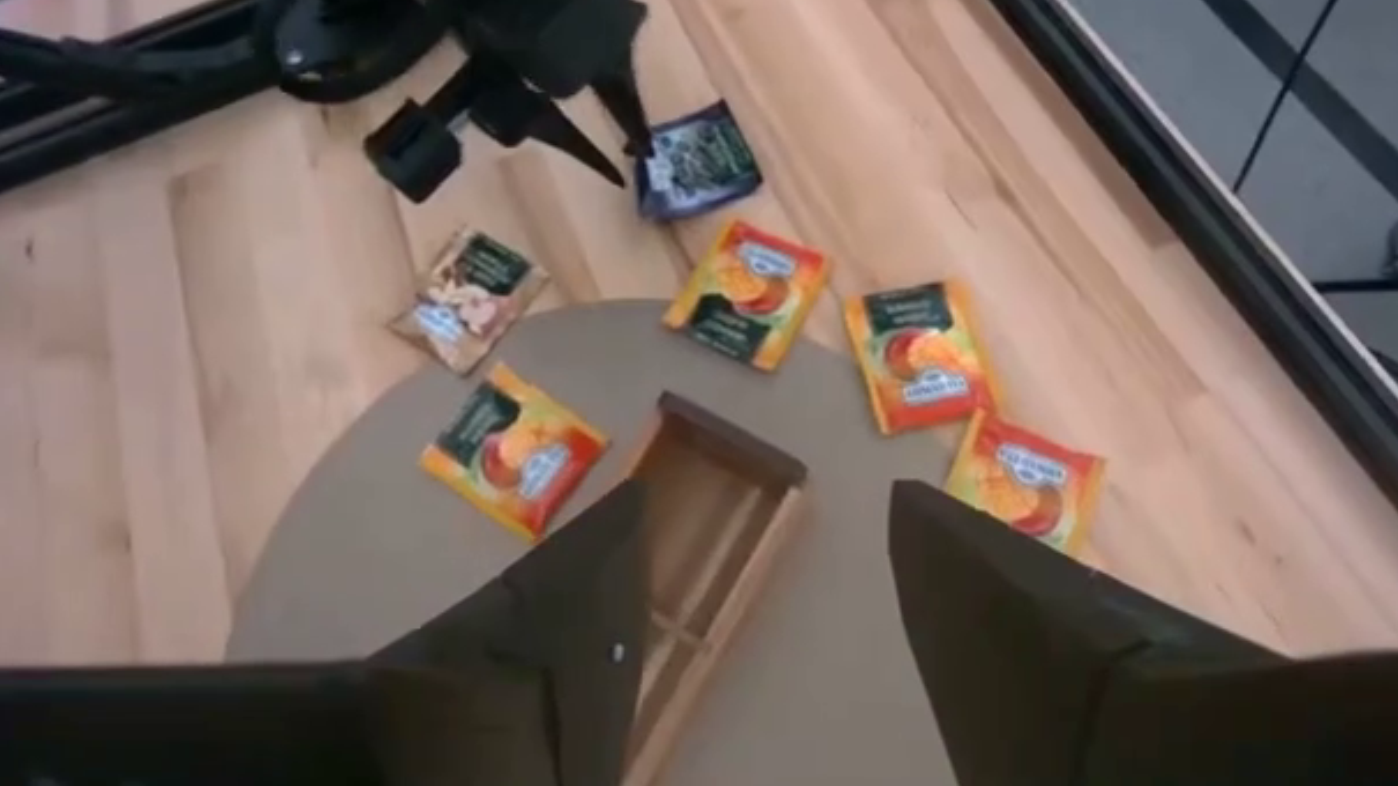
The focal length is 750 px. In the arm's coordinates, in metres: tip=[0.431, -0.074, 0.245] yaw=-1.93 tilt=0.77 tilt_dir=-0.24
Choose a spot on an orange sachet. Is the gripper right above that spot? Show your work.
Orange sachet: at (1022, 479)
Spot straight below the gripper: (799, 644)
Offset right in the image ≈ 0.108 m
Offset up in the image ≈ 0.071 m
Image right, in the arm's axes = (cos(yaw), sin(yaw)) = (cos(-1.93), sin(-1.93)) = (-0.352, -0.936)
Image up, in the arm's axes = (-sin(yaw), cos(yaw)) = (0.936, -0.352)
Move = offset right · image right + offset up · image up = 0.108 · (-0.352, -0.936) + 0.071 · (0.936, -0.352) = (0.028, -0.126) m
New position = tip + move = (0.431, -0.074) + (0.028, -0.126) = (0.459, -0.200) m
Distance to move = √(0.028² + (-0.126)²) = 0.129 m
Lined up (within 0.02 m)? 0.129 ≥ 0.02, so no
